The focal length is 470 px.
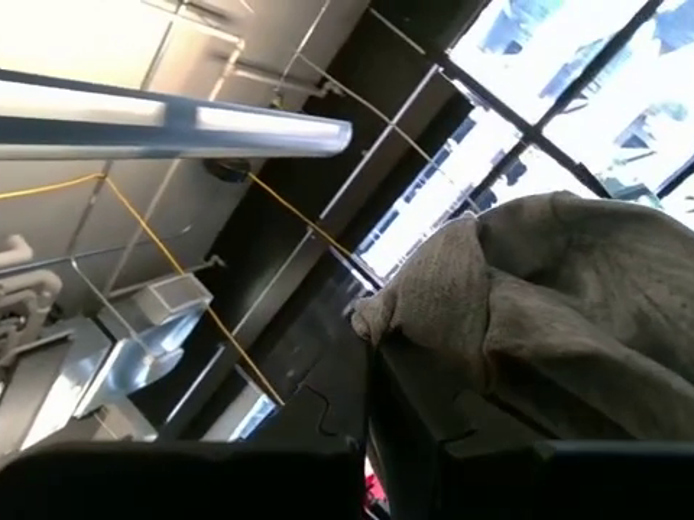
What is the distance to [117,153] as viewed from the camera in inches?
46.25

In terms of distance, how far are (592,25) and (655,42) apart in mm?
350

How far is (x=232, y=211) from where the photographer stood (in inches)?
146.33

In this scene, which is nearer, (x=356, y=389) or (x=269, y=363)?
(x=356, y=389)

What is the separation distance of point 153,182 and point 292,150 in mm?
1180

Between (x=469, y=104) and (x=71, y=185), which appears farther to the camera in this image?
(x=469, y=104)

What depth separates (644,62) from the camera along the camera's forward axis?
8.916 feet

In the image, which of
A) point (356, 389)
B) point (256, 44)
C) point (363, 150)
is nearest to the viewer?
point (356, 389)

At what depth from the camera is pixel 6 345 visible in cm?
240.2

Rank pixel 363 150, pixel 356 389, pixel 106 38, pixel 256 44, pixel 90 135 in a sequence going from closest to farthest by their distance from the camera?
pixel 356 389
pixel 90 135
pixel 106 38
pixel 256 44
pixel 363 150

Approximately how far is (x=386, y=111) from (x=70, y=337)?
248.7 cm

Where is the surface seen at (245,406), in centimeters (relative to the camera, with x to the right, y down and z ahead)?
(-89.1, 128.1, 403.2)

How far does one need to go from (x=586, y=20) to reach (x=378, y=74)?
1.268 metres

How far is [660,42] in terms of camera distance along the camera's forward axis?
8.753ft

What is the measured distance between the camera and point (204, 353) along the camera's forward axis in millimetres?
4031

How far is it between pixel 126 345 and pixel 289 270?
1.277 meters

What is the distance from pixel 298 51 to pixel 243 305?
6.495 ft

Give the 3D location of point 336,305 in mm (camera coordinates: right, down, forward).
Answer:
(-85, 348, 3569)

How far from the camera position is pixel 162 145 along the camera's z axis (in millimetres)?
1310

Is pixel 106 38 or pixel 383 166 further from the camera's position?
pixel 383 166

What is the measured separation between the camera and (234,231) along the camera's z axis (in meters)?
3.736

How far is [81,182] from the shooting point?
2330 millimetres

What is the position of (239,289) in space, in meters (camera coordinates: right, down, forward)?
(-0.882, 0.243, 3.797)
